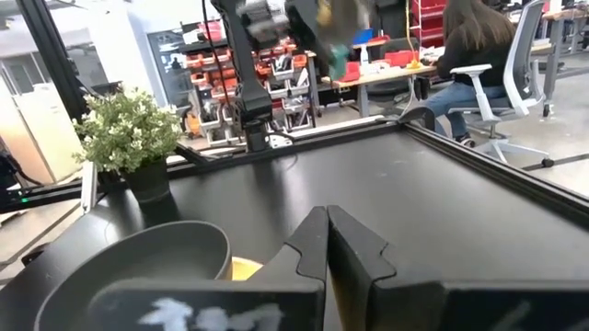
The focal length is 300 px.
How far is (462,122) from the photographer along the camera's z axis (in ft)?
6.514

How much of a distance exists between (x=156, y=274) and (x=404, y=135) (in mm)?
577

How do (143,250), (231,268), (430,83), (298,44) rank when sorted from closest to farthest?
1. (231,268)
2. (143,250)
3. (298,44)
4. (430,83)

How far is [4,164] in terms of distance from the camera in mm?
642

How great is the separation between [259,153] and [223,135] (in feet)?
5.163

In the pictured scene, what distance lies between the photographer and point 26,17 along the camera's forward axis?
0.540m

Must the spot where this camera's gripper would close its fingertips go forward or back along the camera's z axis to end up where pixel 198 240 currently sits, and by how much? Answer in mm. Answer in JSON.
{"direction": "forward", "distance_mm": 198}

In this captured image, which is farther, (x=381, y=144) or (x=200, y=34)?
(x=200, y=34)

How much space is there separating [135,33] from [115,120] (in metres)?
4.577

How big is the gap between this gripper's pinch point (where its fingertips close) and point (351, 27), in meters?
0.253

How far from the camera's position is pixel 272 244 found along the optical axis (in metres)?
0.387

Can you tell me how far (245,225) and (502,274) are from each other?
1.035ft

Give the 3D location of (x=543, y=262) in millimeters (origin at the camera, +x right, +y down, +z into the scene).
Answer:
(243, 94, 290)

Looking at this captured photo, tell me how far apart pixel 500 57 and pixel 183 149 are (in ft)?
6.066

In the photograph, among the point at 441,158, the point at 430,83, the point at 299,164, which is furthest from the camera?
the point at 430,83

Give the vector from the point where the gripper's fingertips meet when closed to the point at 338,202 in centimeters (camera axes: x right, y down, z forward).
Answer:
(5.5, 3.7, 35.0)

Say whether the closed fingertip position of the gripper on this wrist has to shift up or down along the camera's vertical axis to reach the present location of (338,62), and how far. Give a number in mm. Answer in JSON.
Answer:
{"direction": "up", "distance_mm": 120}

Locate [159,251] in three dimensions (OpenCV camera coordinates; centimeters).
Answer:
(-14.1, 8.8, 30.8)

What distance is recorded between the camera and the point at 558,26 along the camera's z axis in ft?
8.358

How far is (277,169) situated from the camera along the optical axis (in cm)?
62.2

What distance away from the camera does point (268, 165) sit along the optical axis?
2.128 feet

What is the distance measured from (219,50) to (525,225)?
2.067 m

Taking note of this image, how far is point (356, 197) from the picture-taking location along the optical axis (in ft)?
1.536

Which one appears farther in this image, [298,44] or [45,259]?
[45,259]

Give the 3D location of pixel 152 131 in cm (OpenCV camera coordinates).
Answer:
(-24.2, -5.9, 50.3)

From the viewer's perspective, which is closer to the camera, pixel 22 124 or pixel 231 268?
pixel 231 268

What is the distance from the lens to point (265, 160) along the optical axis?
682mm
